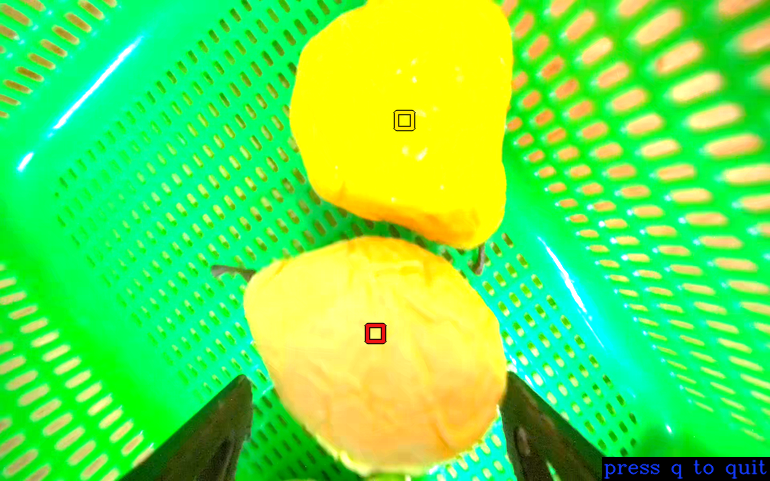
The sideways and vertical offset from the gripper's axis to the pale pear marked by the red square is 1 mm to the left and 32 mm up.
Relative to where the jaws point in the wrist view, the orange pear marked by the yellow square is 81 mm up.
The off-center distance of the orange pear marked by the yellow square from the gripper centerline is 7 mm to the right.
